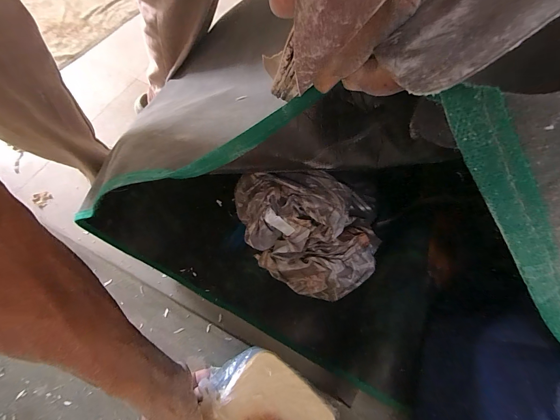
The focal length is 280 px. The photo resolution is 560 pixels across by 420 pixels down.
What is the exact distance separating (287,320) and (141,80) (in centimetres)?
73.2

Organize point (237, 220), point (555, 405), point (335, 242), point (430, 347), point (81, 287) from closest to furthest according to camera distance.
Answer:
point (81, 287)
point (555, 405)
point (430, 347)
point (335, 242)
point (237, 220)

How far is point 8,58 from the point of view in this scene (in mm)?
258

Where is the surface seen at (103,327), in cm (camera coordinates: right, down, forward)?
(-14.9, 9.8, 23.1)

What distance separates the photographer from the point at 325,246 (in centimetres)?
53.6

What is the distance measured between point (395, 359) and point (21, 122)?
60.0 cm

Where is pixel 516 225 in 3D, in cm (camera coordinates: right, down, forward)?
(7.3, 0.5, 8.5)

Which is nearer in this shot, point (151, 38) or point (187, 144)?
point (187, 144)

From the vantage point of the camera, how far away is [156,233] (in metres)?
0.562

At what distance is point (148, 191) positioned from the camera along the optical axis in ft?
1.860

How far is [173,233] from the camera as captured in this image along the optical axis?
0.572 m

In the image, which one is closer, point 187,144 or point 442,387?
point 187,144

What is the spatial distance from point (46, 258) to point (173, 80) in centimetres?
40.6

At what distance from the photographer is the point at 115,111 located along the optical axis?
0.724m

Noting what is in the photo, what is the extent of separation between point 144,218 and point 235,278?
22.2 cm

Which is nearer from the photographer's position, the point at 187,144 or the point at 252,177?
the point at 187,144

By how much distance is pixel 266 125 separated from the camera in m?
0.159

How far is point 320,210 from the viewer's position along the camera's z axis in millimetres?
477

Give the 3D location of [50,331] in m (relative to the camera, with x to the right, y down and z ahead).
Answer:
(-0.165, 0.087, 0.197)

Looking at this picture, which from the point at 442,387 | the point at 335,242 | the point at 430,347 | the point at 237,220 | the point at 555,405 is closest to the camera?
the point at 555,405

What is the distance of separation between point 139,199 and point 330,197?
14.97 inches

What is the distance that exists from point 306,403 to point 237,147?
0.368m

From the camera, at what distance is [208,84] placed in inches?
16.60
